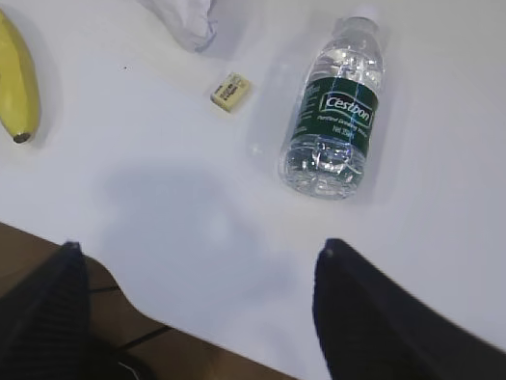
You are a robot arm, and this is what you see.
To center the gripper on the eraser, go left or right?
right
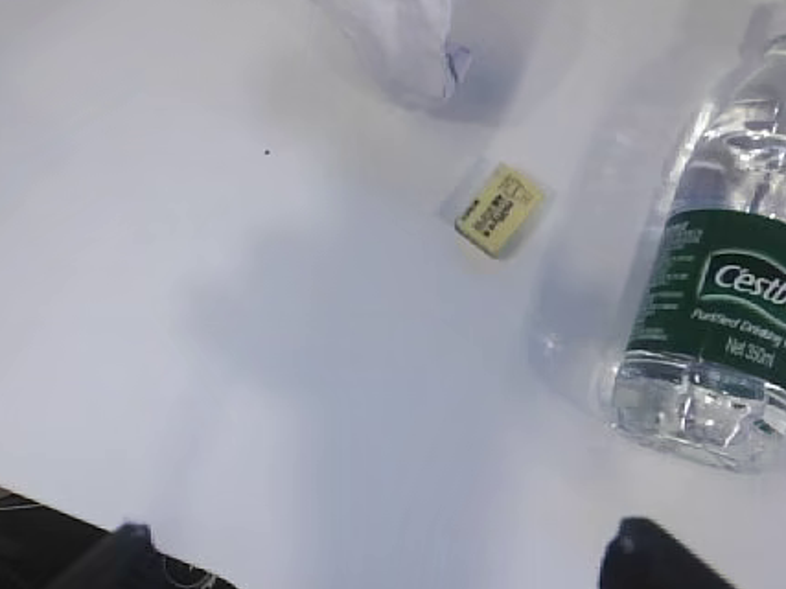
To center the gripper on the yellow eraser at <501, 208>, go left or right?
right
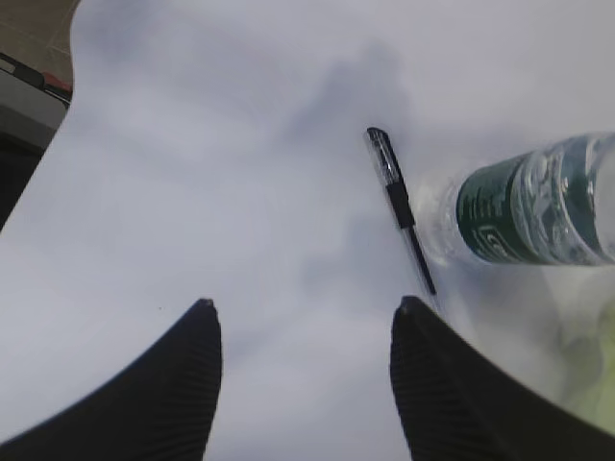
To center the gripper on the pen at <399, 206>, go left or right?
right
